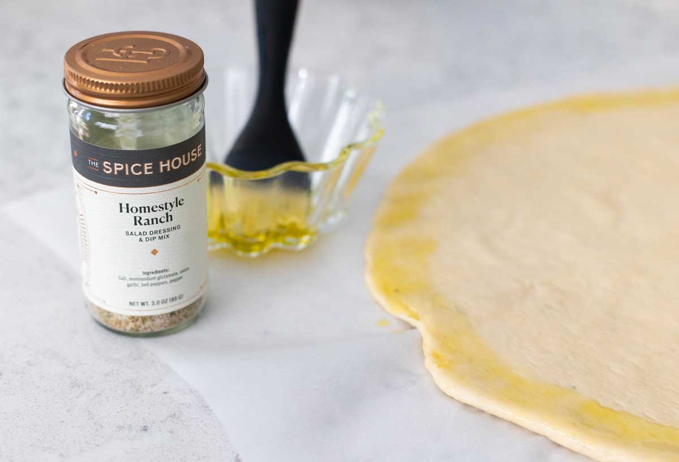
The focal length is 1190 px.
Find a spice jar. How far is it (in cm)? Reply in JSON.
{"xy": [139, 178], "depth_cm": 41.8}
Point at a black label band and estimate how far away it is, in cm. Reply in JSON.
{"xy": [138, 162], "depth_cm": 41.6}
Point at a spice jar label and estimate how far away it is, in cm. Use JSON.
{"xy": [142, 225], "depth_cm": 42.6}
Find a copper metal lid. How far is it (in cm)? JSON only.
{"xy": [133, 69], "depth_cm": 40.6}
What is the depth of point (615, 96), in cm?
67.6
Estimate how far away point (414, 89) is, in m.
0.68
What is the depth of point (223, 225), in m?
0.51
